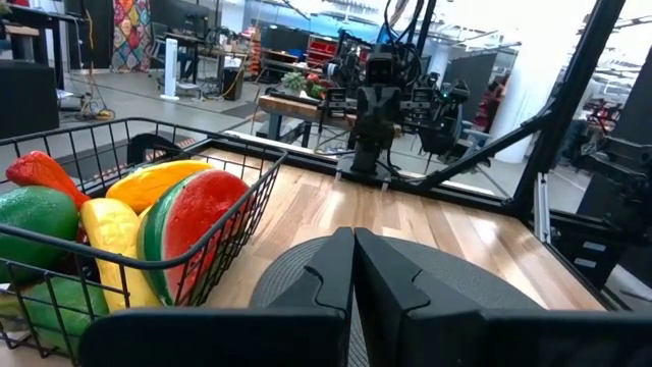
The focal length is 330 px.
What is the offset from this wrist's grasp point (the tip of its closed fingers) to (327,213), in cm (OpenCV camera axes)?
(-1.1, 2.9, 46.9)

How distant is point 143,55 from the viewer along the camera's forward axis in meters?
5.382

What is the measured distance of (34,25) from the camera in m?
3.354

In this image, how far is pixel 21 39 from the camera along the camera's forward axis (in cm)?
317.6

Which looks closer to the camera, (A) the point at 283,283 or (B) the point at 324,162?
(A) the point at 283,283

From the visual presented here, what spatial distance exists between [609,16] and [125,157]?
0.951 metres

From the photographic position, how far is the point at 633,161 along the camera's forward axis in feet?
2.444

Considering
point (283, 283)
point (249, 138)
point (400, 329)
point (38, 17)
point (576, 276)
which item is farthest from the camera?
point (38, 17)

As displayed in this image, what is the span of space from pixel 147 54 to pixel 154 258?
6.280m

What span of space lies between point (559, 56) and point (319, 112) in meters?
4.316

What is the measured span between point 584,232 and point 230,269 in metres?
0.770

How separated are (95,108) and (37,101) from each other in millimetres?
867

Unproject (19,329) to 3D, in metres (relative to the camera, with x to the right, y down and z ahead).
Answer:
(-0.239, 0.111, 0.254)

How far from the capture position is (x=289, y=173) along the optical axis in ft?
2.396

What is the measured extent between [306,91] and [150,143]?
1523 mm

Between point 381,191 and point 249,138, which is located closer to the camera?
point 381,191

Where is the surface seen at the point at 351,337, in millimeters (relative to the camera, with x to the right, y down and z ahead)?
(23, 149, 324)

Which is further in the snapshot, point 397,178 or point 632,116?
point 632,116

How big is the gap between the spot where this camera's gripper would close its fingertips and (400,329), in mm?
49

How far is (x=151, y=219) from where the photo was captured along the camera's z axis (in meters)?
0.267

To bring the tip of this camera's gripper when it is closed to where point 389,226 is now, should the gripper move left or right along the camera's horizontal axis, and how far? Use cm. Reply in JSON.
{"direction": "right", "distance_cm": 9.8}

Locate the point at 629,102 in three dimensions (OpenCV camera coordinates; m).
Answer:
(2.413, -0.671, 2.615)

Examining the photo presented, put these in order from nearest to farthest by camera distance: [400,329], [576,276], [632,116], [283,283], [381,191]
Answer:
[400,329] → [283,283] → [576,276] → [381,191] → [632,116]

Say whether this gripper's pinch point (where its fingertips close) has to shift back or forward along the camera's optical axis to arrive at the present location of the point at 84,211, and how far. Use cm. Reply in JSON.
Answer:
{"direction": "forward", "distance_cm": 18.6}

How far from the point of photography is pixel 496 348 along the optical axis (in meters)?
0.036

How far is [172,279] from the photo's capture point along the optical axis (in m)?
0.249

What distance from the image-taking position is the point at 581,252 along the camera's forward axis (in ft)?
2.431
